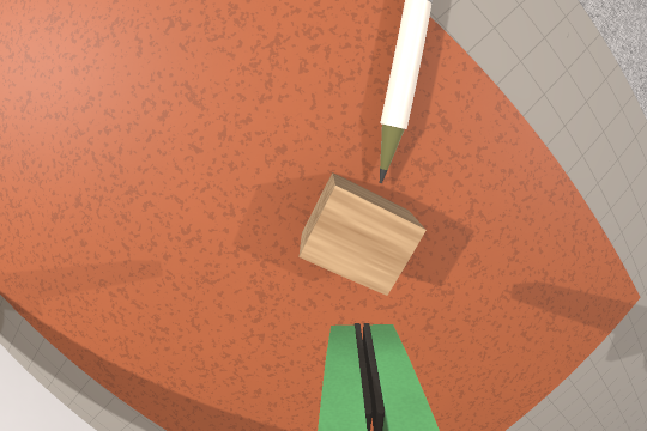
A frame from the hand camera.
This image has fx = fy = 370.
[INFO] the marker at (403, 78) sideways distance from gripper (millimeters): 26 right
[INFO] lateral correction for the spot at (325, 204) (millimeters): 12 left
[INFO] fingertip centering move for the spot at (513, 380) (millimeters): 132 right; 121 down
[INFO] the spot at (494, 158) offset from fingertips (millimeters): 84 right; 45 up; 101 forward
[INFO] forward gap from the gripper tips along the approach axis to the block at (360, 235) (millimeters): 63
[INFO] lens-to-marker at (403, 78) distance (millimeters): 172
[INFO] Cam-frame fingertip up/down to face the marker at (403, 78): up
